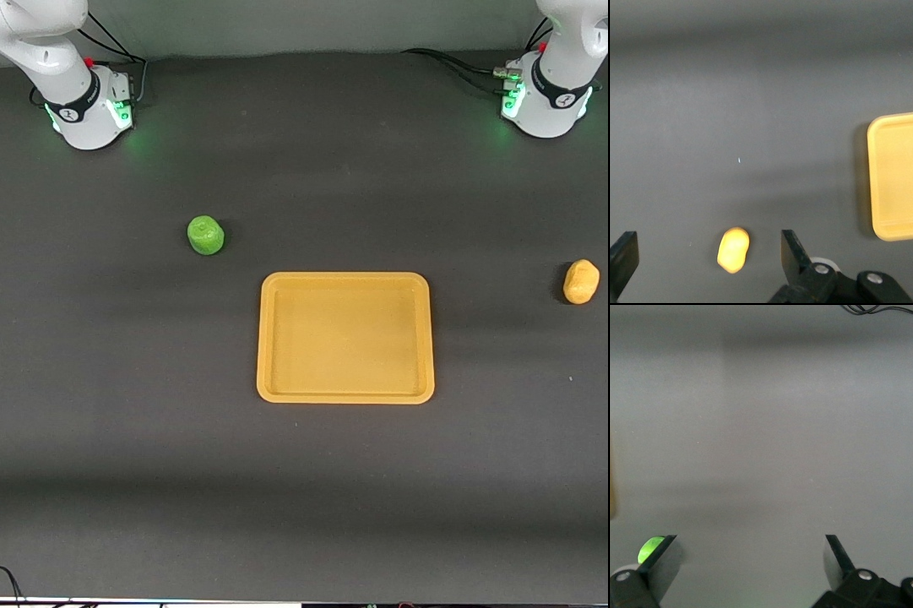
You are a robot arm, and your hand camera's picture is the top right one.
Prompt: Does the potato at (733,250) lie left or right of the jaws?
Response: Right

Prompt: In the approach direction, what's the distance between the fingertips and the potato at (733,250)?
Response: Around 329 millimeters

